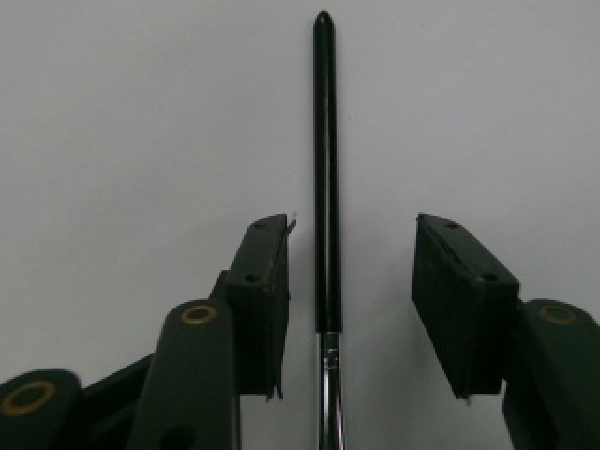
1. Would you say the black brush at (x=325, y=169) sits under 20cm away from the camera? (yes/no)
yes
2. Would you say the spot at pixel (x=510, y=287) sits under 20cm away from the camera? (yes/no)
yes
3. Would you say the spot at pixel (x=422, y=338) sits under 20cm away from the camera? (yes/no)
yes
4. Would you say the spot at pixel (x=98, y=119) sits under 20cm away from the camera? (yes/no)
yes
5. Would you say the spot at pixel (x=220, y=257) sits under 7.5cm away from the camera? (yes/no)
no
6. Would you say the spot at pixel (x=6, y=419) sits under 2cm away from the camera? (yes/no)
no
